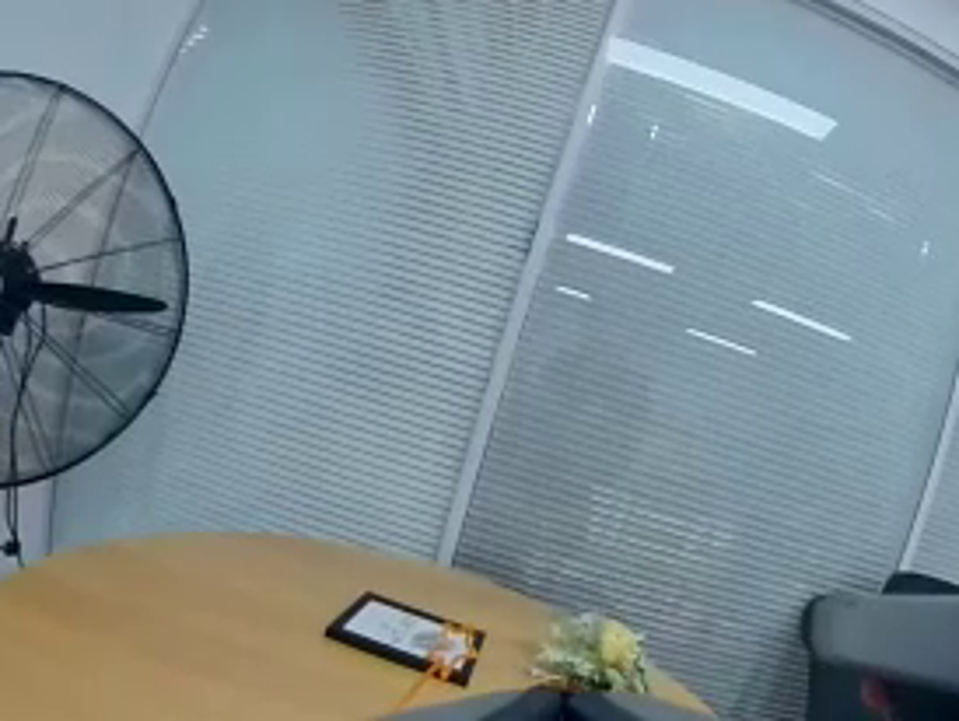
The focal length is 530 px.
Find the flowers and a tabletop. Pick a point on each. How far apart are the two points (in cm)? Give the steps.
Flowers: at (593, 656), depth ≈ 73.1 cm
Tabletop: at (92, 670), depth ≈ 40.4 cm
Offset across the image ≈ 52.5 cm
Depth offset = 73.1 − 40.4 = 32.7 cm
Distance = √(offset across the image² + depth offset²) = √(52.5² + 32.7²) = 61.9 cm
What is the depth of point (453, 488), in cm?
114.7
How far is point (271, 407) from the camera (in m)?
1.122
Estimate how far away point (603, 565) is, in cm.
116.8
